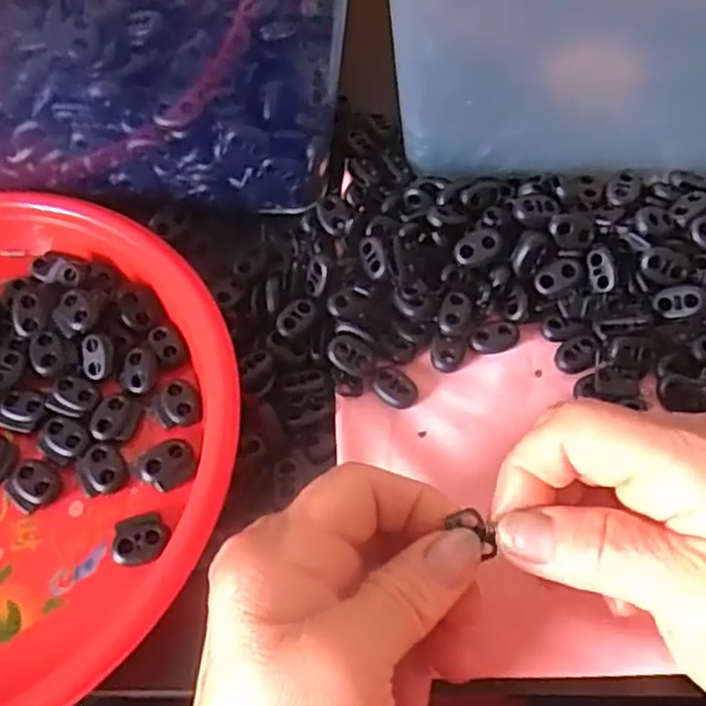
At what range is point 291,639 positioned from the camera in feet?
0.628

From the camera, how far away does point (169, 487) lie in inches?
11.51

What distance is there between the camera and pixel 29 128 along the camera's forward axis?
0.300m

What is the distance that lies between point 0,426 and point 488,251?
0.218 metres

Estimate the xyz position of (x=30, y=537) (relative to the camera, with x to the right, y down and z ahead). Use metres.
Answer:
(-0.126, 0.072, 0.285)

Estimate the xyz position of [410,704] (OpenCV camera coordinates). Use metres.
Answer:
(0.019, 0.116, 0.242)

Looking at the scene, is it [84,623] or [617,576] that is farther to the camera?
[84,623]

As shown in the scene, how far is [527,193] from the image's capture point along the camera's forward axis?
12.85 inches

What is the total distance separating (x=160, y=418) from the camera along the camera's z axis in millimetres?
307

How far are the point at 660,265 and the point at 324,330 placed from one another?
145 millimetres

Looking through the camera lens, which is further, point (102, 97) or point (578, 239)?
point (578, 239)

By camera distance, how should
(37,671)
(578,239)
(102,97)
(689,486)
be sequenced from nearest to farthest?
(689,486) → (37,671) → (102,97) → (578,239)

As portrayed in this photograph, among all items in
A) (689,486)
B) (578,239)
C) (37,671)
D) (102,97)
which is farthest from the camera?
(578,239)

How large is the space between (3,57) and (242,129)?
10.0 centimetres

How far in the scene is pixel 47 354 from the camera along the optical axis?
0.308 meters

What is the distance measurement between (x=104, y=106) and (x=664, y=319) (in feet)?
0.803

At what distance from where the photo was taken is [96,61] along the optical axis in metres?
0.296

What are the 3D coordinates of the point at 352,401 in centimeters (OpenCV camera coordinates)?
(0.0, 2.0, 30.9)

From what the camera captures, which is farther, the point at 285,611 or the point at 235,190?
the point at 235,190

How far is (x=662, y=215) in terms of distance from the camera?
0.313 meters

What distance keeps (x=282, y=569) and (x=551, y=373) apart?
16.5 centimetres

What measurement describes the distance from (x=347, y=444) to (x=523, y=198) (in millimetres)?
133

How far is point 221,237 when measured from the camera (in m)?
0.348
